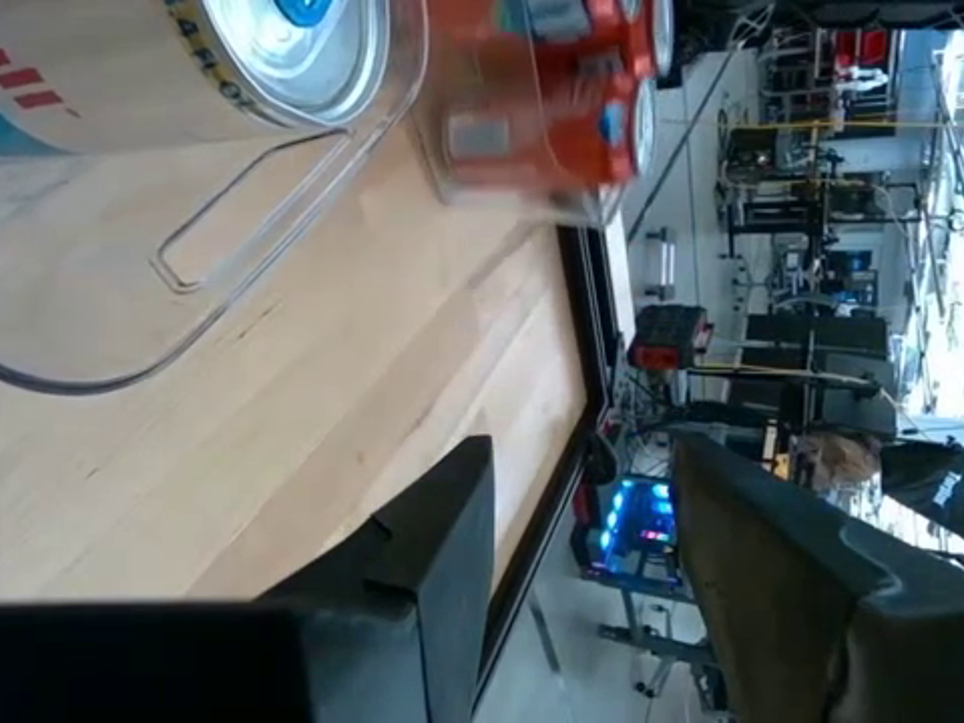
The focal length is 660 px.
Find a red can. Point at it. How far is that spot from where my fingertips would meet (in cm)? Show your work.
Where the fingertips would meet: pixel (575, 474), depth ~ 10.9 cm
Red can: pixel (571, 143), depth ~ 37.9 cm
Ahead = object depth - fingertip depth = 37.9 - 10.9 = 27.0 cm
Right of the fingertips ~ 2.4 cm
Down from the fingertips ~ -14.5 cm
Total distance = sqrt(ahead**2 + right**2 + down**2) = sqrt(27.0**2 + 2.4**2 + (-14.5)**2) = 30.7 cm
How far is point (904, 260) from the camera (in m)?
4.072
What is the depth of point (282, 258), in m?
0.307
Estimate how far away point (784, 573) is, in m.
0.070
